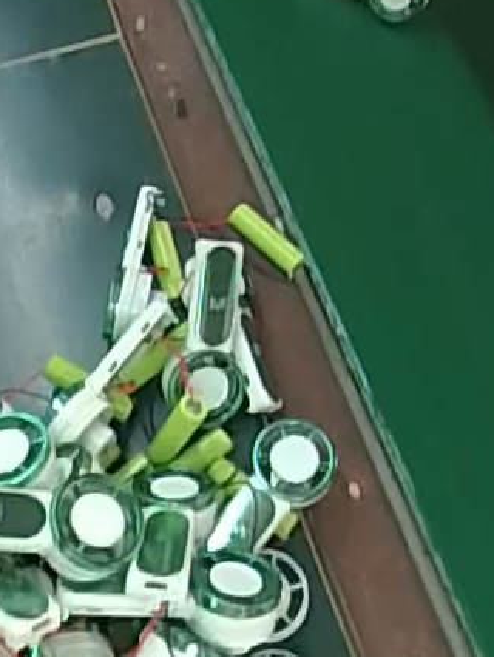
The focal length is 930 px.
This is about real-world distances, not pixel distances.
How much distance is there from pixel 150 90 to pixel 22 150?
9.2cm

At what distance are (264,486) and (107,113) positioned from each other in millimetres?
265

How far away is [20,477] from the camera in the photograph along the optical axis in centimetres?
39.0

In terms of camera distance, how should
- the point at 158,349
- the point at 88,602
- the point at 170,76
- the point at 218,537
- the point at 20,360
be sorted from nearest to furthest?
the point at 88,602 < the point at 218,537 < the point at 158,349 < the point at 20,360 < the point at 170,76

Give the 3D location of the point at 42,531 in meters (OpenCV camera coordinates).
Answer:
(-0.081, 0.079, 0.374)

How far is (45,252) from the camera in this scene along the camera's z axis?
1.790ft

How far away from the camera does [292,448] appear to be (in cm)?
46.7

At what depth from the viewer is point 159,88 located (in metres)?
0.597

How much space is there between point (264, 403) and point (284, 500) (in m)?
0.053

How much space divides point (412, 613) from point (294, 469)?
8.7cm

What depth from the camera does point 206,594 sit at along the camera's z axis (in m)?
0.401

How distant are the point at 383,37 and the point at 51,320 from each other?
0.306m

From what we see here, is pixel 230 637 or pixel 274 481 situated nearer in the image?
pixel 230 637

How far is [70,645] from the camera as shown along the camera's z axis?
399mm

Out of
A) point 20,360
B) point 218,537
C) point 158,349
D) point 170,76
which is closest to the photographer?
point 218,537

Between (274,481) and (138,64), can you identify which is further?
(138,64)

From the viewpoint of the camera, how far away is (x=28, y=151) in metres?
0.575

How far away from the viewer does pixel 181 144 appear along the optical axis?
582 millimetres

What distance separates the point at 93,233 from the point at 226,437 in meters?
0.152

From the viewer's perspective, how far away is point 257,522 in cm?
44.7

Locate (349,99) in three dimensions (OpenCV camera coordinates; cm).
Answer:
(7.5, -16.8, 67.1)

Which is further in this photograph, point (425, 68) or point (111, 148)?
point (425, 68)

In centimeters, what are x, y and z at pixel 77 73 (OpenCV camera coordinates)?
(-11.1, -16.8, 59.6)
